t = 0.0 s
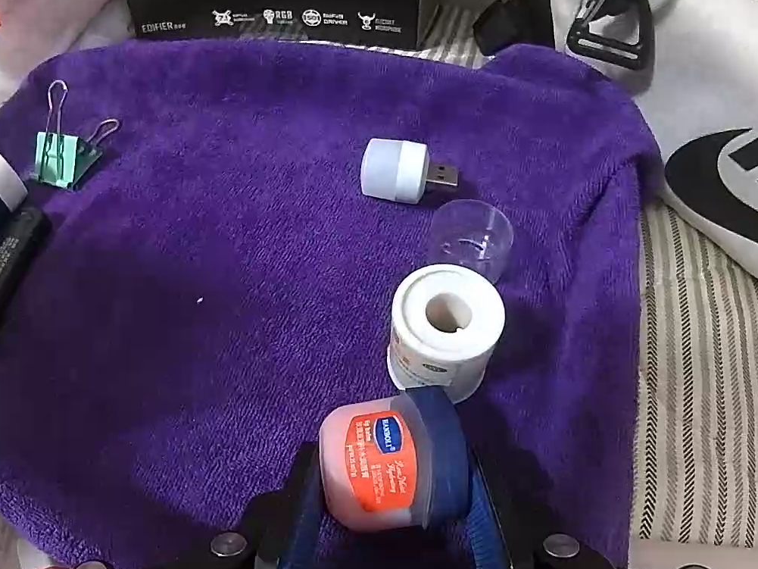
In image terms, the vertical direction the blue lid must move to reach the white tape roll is up.
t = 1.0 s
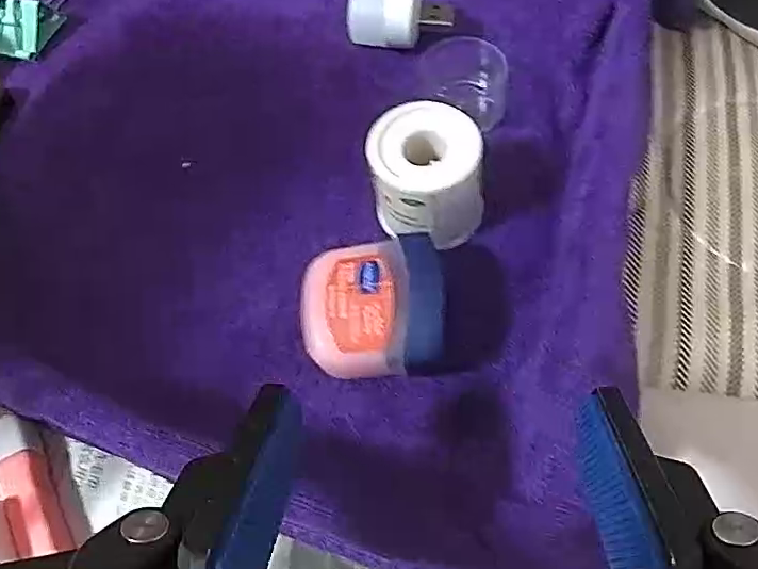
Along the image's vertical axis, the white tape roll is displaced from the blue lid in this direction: up.
